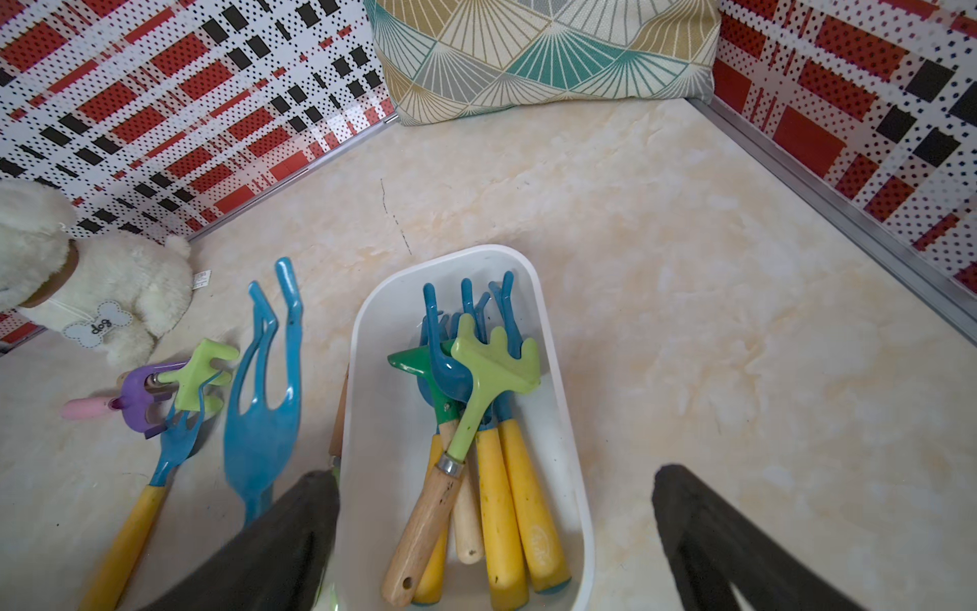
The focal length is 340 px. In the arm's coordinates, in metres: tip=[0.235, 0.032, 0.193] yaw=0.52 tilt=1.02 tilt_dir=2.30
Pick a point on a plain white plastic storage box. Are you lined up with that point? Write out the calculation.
Plain white plastic storage box: at (388, 412)
Spot straight below the gripper: (572, 507)
Gap right in the picture ≈ -0.145 m
Gap up in the picture ≈ 0.065 m
Picture right, in the arm's axes = (cos(yaw), sin(yaw)) = (cos(0.52), sin(0.52)) = (0.868, 0.497)
Picture up, in the arm's axes = (-sin(yaw), cos(yaw)) = (-0.497, 0.868)
Move = gap right * picture right + gap up * picture up = -0.145 * (0.868, 0.497) + 0.065 * (-0.497, 0.868) = (-0.158, -0.016) m
New position = tip + move = (0.235, 0.032) + (-0.158, -0.016) = (0.077, 0.016) m
Length of the move = sqrt((-0.158)^2 + (-0.016)^2) = 0.159 m
Lined up (within 0.02 m)? 0.159 >= 0.02, so no
